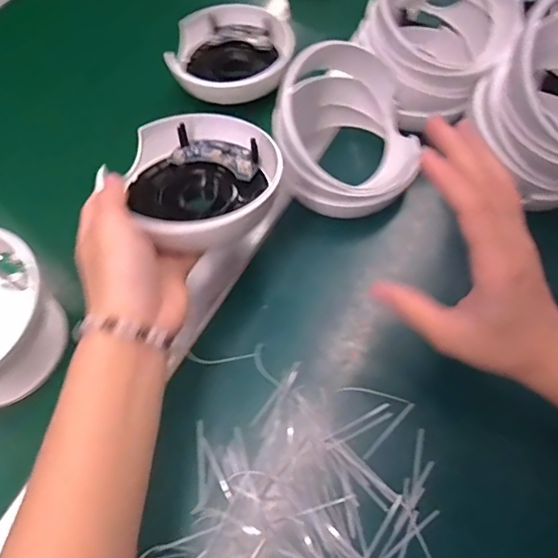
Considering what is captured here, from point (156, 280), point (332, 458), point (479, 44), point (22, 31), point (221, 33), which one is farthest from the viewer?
point (22, 31)

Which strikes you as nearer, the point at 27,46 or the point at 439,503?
the point at 439,503

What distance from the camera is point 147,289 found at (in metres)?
0.26

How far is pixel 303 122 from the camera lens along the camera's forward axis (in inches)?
17.68

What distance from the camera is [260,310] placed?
373 mm

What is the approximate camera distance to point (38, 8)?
617 mm

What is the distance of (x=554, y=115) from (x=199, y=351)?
0.37 metres

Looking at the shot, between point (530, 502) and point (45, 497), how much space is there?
0.29 metres

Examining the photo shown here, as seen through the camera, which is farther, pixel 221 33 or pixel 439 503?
pixel 221 33

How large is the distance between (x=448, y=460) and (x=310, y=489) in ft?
0.34

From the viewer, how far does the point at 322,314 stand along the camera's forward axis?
369mm

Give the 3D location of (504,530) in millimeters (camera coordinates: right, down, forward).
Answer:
(150, 167, 324)

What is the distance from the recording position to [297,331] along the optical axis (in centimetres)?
36.4

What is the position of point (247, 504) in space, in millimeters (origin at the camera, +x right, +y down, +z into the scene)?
(-20, 142, 308)

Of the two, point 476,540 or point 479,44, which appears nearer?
point 476,540

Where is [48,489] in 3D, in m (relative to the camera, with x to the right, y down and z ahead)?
(-0.099, 0.091, 0.210)

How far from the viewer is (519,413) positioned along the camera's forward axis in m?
0.32

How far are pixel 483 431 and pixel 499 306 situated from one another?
12.3 centimetres

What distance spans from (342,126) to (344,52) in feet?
0.23

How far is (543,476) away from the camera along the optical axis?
31.9 cm

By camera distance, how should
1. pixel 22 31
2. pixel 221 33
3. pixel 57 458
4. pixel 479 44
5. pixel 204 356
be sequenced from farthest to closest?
pixel 22 31, pixel 221 33, pixel 479 44, pixel 204 356, pixel 57 458

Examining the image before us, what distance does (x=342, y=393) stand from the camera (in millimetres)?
340

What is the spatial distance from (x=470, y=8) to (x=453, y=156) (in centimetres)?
26.6
